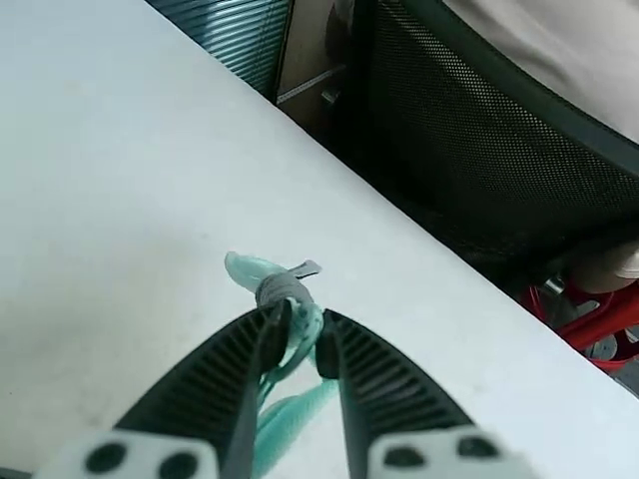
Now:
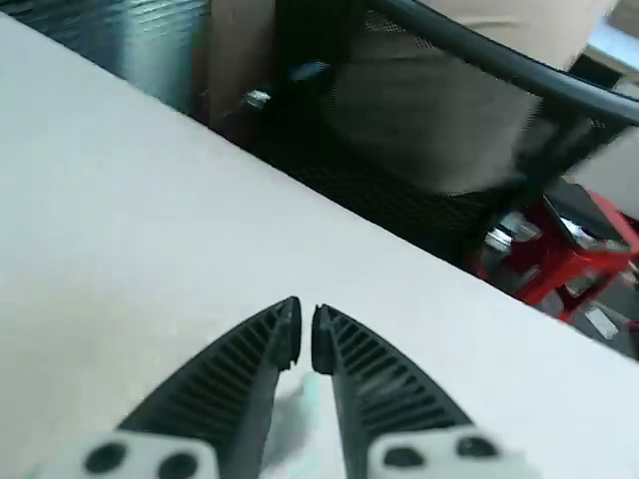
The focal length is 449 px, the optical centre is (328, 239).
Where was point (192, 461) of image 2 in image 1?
on the gripper
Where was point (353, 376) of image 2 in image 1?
on the gripper
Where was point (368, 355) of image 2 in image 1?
on the gripper
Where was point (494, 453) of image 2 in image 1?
on the gripper
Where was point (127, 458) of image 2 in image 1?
on the gripper
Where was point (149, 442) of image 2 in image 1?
on the gripper
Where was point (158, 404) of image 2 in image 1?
on the gripper
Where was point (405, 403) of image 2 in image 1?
on the gripper
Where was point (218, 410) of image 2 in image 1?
on the gripper
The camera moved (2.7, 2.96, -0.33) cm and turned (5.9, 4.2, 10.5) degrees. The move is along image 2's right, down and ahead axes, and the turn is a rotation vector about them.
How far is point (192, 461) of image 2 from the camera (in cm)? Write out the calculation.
In image 1: it moves with the camera, so can't triangulate
Estimated depth ≈ 7.4 cm
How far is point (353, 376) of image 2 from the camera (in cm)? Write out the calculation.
In image 1: it moves with the camera, so can't triangulate
Estimated depth ≈ 10.1 cm
